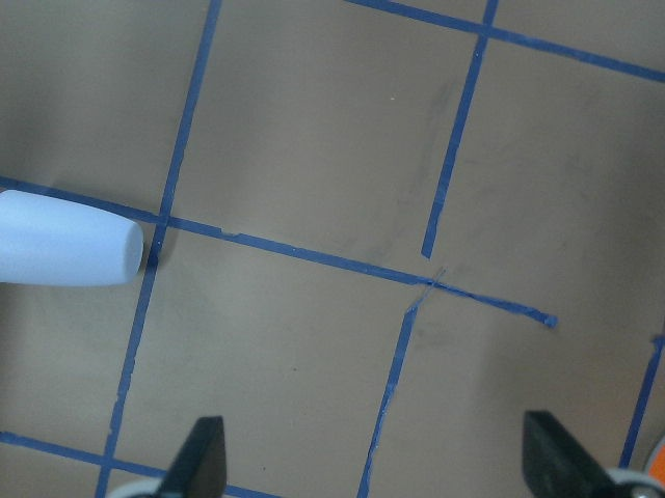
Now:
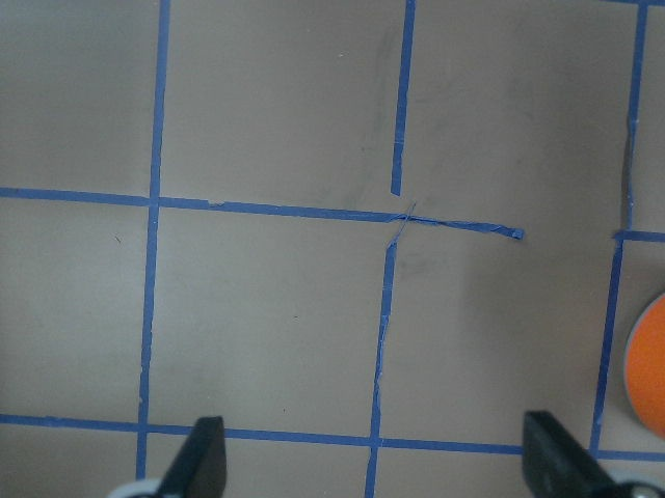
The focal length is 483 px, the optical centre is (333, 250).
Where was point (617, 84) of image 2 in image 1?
out of view
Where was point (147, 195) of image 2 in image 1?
[156, 212]
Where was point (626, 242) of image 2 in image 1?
[664, 349]
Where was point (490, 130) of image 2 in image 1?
[539, 204]
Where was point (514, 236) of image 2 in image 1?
[547, 322]
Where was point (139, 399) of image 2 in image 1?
[109, 430]
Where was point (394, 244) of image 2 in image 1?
[414, 309]
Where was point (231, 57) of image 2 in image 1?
[273, 79]
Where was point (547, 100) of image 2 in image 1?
[605, 182]
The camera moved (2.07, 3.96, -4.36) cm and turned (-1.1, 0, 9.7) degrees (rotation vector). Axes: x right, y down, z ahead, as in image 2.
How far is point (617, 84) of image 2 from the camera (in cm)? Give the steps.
Same point in image 1: out of view, so can't triangulate
Depth ≈ 48.8 cm
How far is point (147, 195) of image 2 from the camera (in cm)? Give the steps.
Same point in image 1: (156, 212)
Lens distortion: small
Corrected for the turn = (156, 212) rotated by (1.1, 0, -9.7) degrees = (151, 233)
Shift in y = 233 - 195 = 38 px
Pixels from centre = 233 - 250 = -17 px
Depth = (focal length * move down - pixels from centre * move ahead) / shift = (483 * 3.96 - (-17) * (-4.36)) / 38 = (1912.68 - 74.12) / 38 = 1838.56 / 38 = 48.4 cm
